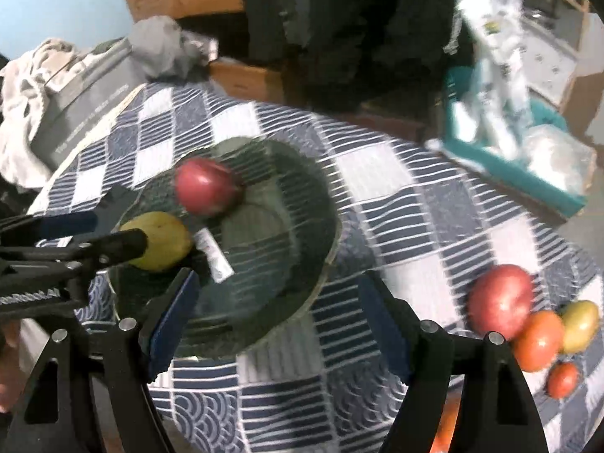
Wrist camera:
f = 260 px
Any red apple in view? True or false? true
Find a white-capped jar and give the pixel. no white-capped jar in view
